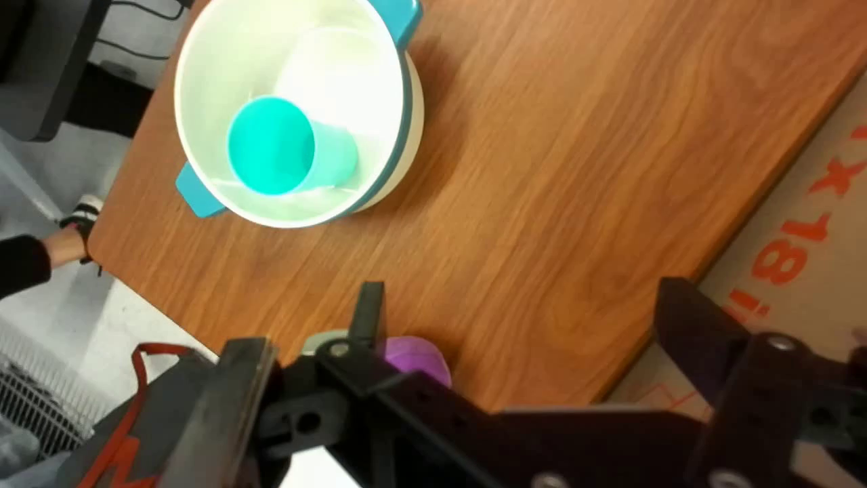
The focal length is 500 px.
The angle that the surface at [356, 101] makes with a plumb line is 84°.
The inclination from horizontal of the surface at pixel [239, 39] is 75°.
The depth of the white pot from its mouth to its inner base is 2.2 inches.
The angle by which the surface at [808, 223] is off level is 71°.
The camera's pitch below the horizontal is 75°.
